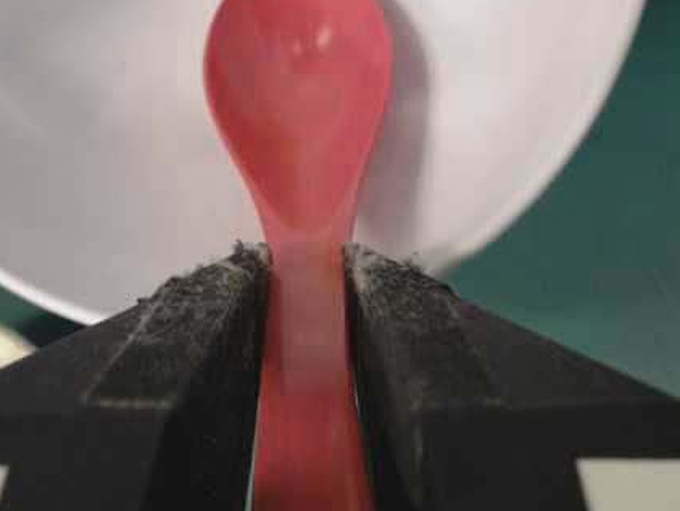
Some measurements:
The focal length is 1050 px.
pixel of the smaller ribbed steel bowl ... not in the image
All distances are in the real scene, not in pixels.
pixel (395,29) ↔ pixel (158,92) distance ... 55 millimetres
